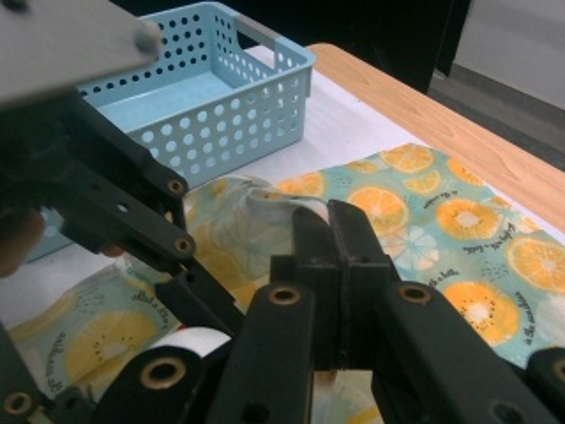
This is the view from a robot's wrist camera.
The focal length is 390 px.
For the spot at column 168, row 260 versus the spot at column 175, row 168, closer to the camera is the spot at column 168, row 260.
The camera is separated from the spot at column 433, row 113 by 448 mm.
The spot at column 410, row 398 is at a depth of 65 mm.
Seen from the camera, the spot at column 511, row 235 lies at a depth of 276 mm.
